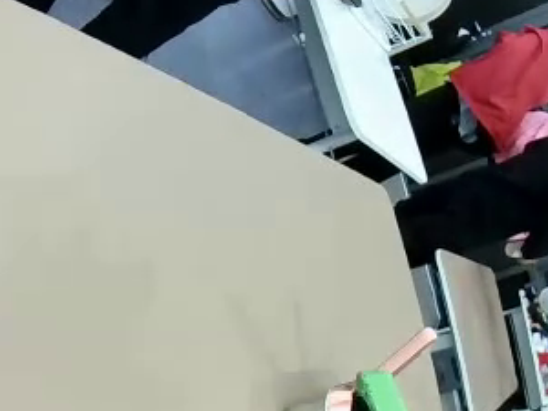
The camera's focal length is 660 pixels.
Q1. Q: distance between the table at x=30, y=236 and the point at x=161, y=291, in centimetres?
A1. ~14.8 centimetres.

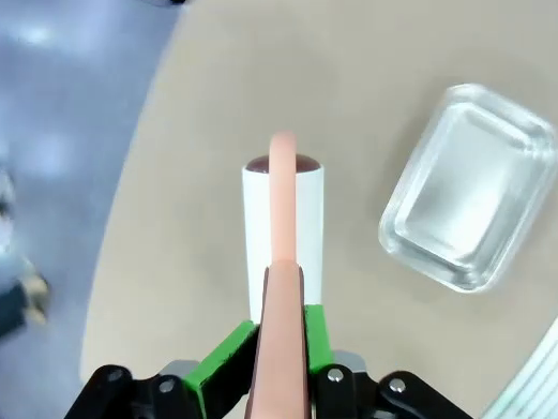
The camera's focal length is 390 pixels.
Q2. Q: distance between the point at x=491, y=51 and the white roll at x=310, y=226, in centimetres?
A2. ~32.6 centimetres.

